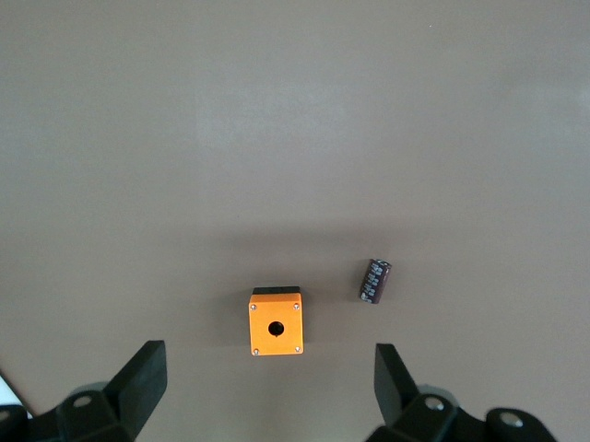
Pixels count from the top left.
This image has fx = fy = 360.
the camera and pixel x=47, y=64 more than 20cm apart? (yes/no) yes
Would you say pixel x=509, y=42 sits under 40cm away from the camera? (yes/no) no
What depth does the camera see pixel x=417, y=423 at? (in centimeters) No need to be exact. roughly 10cm
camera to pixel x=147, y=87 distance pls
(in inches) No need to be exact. roughly 19in
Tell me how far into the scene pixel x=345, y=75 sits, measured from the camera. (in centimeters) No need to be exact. roughly 49cm
